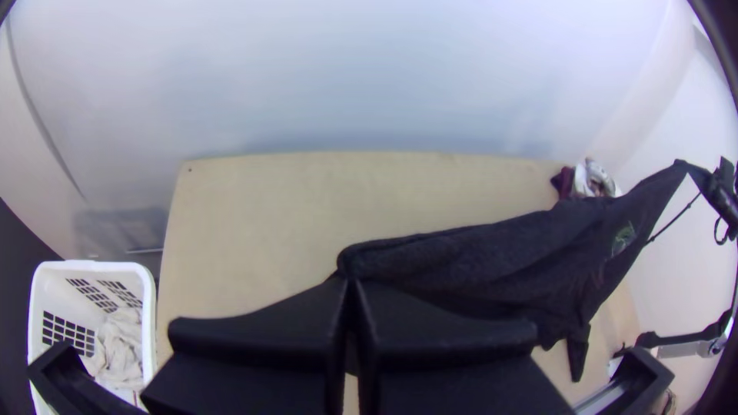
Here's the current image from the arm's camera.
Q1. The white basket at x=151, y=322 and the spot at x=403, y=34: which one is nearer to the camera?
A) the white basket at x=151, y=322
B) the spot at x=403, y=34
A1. A

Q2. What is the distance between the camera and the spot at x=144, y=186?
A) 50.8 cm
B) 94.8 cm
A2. A

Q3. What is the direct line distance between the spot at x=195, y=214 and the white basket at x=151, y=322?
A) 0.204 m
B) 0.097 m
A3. A

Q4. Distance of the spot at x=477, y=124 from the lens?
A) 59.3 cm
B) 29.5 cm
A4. A

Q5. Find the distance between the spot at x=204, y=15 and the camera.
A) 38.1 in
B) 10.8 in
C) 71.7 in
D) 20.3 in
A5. B

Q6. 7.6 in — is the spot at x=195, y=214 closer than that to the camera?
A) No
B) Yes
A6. A

